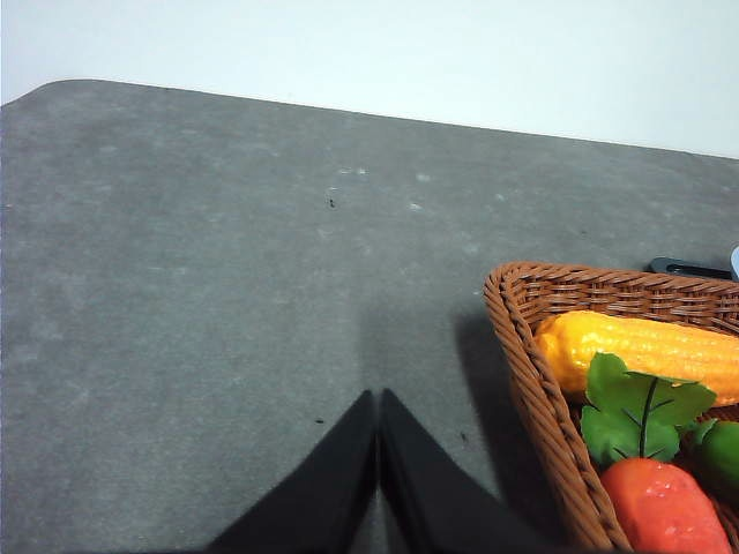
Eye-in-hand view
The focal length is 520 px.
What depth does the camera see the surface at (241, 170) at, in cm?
51.0 centimetres

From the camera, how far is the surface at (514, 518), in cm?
7.5 centimetres

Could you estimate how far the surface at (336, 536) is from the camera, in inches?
2.8 inches

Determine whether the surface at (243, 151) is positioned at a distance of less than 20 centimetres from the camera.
no

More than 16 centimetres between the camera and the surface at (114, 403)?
yes

